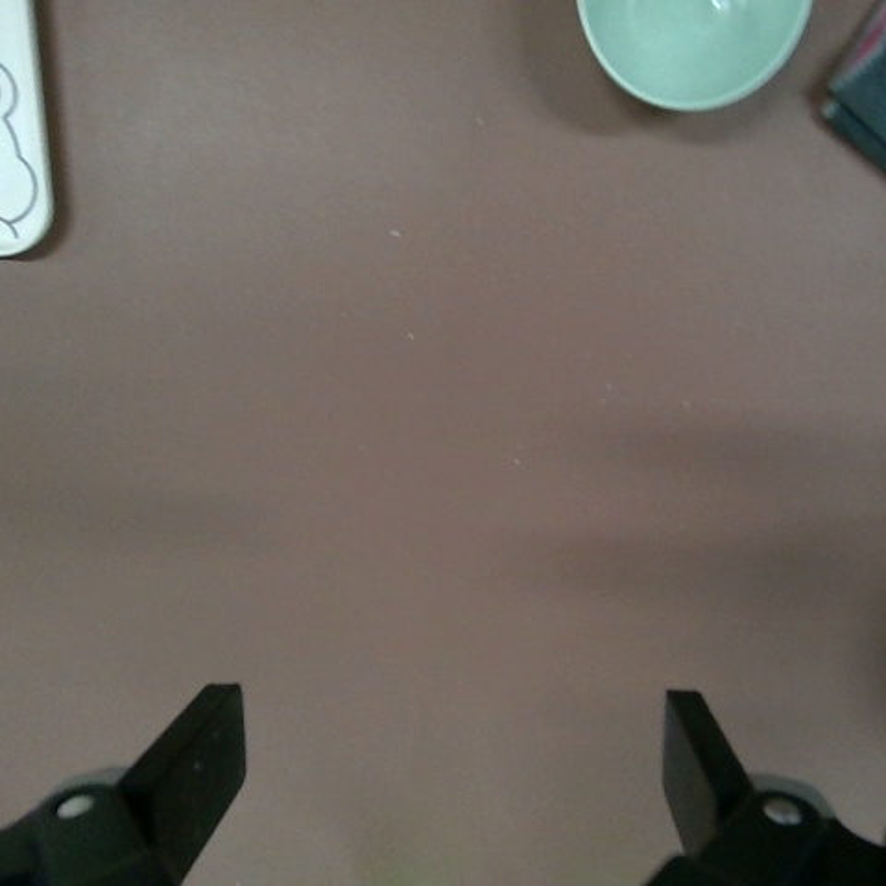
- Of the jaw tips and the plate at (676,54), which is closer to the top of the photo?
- The plate at (676,54) is nearer the top of the photo than the jaw tips.
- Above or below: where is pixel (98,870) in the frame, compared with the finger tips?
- Pixel (98,870) appears below the finger tips in the frame.
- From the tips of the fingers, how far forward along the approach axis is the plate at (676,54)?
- Around 27.4 centimetres forward.
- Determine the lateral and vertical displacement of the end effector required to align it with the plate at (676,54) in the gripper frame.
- Shift 11.1 centimetres to the right and 25.5 centimetres up.
